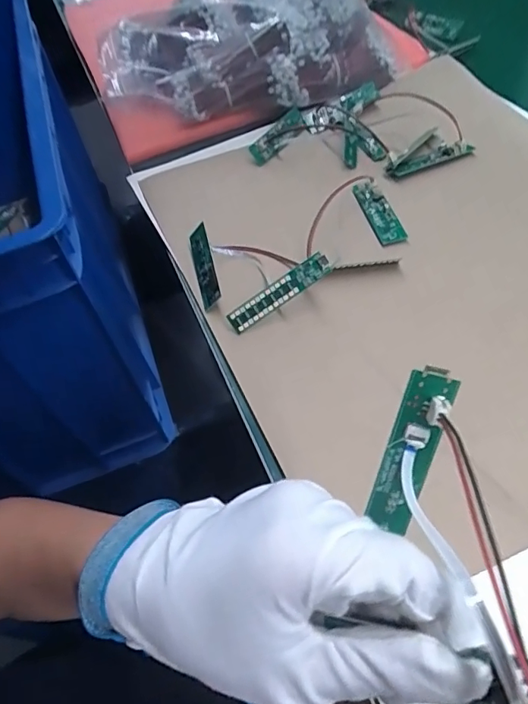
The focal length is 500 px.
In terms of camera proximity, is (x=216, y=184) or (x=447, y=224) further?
(x=216, y=184)

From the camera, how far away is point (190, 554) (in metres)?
0.170

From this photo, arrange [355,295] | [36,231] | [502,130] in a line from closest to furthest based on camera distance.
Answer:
[36,231] → [355,295] → [502,130]

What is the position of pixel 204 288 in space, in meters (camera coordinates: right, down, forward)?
(-0.047, -0.050, 0.392)

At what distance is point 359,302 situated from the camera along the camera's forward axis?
0.364 meters

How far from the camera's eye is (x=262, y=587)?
0.147 m

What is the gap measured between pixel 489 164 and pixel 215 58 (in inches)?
11.74

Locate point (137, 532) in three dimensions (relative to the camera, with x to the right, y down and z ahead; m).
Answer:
(-0.051, 0.074, 0.203)

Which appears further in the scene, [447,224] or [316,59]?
[316,59]

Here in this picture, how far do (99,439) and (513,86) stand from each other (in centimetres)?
115.8

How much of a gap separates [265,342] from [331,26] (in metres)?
0.398

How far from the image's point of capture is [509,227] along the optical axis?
40.0 cm

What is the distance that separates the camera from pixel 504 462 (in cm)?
28.8

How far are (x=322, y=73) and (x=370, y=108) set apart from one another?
70 mm

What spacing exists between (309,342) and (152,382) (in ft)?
0.808

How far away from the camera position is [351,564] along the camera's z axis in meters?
0.142

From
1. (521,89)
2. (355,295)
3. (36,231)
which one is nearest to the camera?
(36,231)

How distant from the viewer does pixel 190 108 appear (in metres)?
0.530

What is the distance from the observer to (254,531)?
15.4 cm

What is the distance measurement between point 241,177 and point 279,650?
0.452 metres

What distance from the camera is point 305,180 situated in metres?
0.519

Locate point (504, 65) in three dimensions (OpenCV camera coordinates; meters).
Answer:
(0.543, -0.645, 1.122)

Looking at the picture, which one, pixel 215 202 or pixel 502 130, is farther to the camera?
pixel 215 202
